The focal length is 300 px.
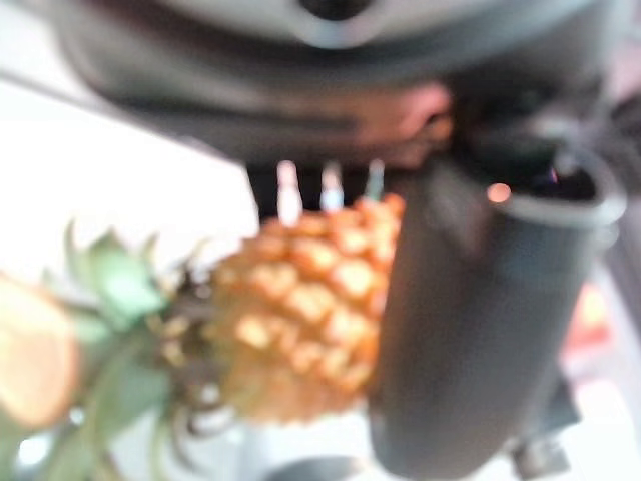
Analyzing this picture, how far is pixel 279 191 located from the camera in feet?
0.504

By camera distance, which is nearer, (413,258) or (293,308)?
(413,258)

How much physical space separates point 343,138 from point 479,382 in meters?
0.069

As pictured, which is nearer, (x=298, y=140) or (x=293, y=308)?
(x=298, y=140)

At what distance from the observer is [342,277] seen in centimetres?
15.5

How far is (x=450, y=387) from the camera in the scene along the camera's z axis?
0.081 meters

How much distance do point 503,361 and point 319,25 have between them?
0.078 m

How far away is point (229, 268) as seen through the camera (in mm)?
165

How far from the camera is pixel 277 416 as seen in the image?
0.507 feet

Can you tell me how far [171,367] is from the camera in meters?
0.152

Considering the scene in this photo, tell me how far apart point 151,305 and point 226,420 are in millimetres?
75

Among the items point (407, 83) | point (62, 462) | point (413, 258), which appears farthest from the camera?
point (62, 462)

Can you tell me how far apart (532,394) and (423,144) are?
0.077 metres

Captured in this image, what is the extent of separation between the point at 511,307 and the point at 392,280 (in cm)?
4.4

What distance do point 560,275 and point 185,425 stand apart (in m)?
0.183

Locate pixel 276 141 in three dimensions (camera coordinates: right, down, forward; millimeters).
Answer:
(-15, -28, 78)

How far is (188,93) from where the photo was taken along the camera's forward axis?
64mm

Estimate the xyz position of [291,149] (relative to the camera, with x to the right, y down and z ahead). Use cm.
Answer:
(-1.2, -2.9, 8.5)

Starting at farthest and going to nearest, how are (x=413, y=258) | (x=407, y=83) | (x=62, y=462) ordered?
1. (x=62, y=462)
2. (x=413, y=258)
3. (x=407, y=83)

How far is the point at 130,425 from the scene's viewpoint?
145mm

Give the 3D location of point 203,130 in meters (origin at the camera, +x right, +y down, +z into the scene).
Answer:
(-0.033, -0.030, 0.075)

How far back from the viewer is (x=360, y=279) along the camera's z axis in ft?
0.506
